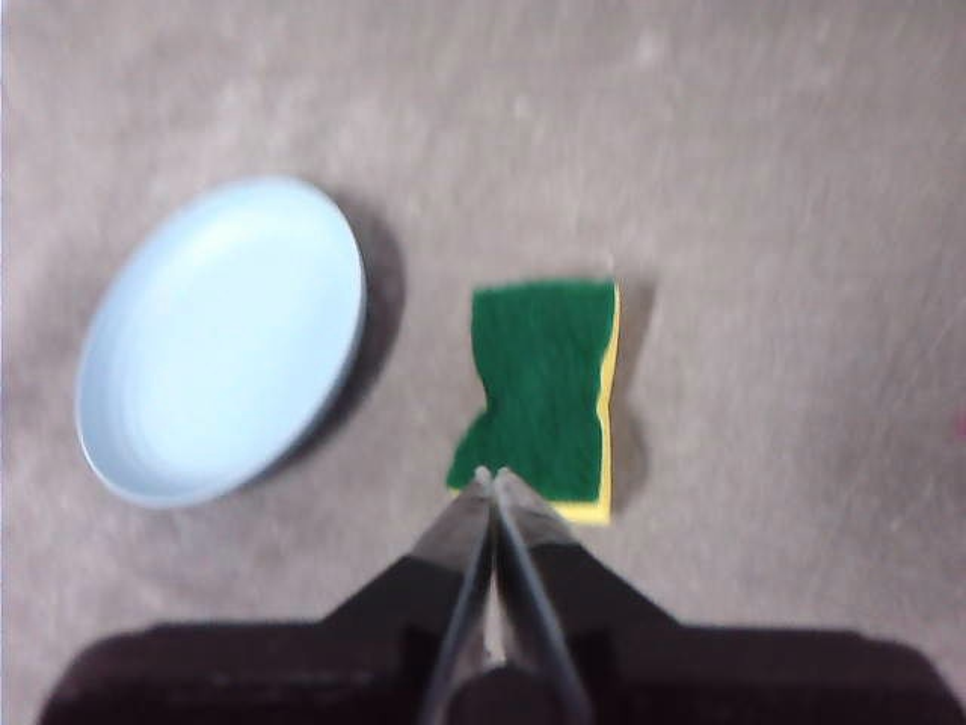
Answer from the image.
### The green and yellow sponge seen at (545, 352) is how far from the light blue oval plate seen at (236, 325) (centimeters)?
21.9 cm.

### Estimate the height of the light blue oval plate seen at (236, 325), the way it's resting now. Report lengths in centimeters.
2.6 cm.

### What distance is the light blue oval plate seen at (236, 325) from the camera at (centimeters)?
41.3 cm.

